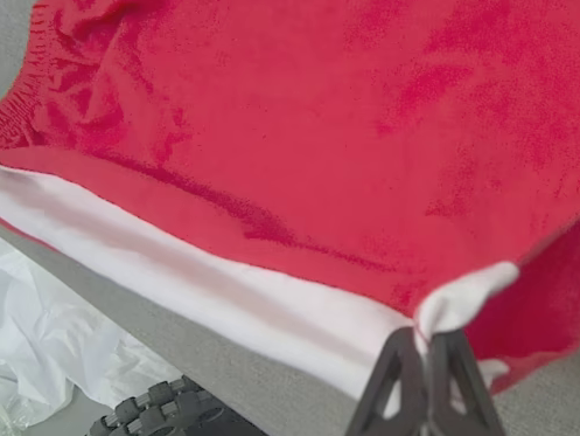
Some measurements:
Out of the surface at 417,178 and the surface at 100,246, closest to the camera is the surface at 417,178.
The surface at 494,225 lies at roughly 14.4 cm from the camera.
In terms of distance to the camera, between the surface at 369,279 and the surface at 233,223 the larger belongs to the surface at 233,223.
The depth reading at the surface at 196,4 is 22.8 cm.
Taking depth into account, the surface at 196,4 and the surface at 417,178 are 11.8 cm apart.
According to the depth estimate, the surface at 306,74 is 19.1 cm from the camera.
